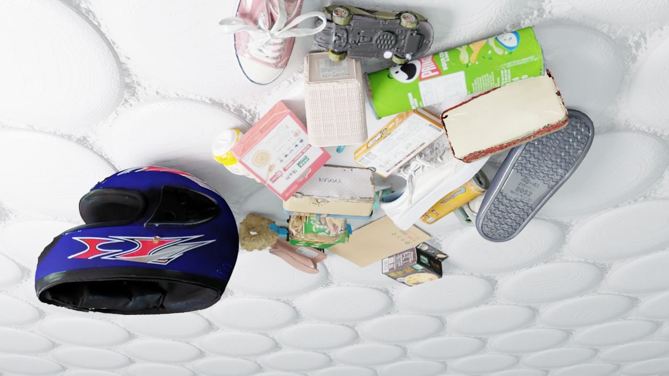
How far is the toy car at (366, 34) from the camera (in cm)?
63.2
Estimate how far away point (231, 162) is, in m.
0.782
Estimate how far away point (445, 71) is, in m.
0.636
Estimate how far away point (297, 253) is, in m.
1.039
